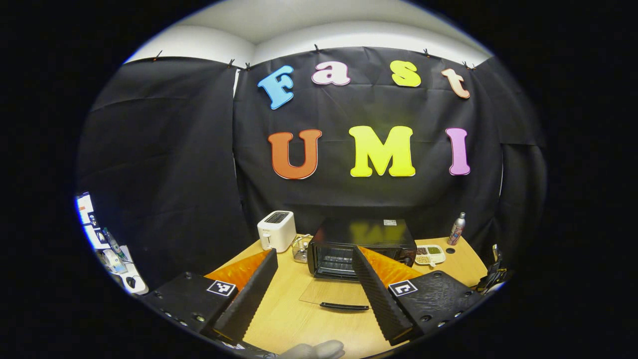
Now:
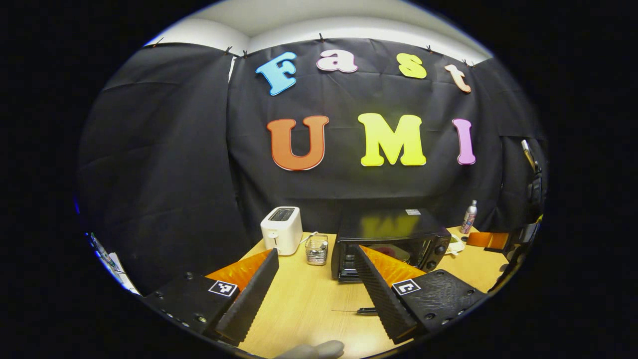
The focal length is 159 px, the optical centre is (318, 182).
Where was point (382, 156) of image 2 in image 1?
[371, 168]
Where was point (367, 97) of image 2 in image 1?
[358, 110]
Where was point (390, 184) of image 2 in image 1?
[378, 194]
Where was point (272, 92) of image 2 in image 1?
[272, 107]
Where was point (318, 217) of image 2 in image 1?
[312, 221]
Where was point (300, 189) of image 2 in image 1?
[297, 195]
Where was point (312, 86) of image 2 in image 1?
[307, 100]
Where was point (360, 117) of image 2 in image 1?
[350, 131]
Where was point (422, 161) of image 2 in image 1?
[411, 172]
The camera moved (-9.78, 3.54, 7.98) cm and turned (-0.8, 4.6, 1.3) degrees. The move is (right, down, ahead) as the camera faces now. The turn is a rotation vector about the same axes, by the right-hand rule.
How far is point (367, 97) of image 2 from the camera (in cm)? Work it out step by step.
Match in image 1: (358, 110)
Lens distortion: too large to triangulate
Depth by eye ≈ 64.5 cm
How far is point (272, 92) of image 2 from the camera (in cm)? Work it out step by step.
Match in image 1: (272, 107)
Lens distortion: too large to triangulate
Depth by eye ≈ 70.3 cm
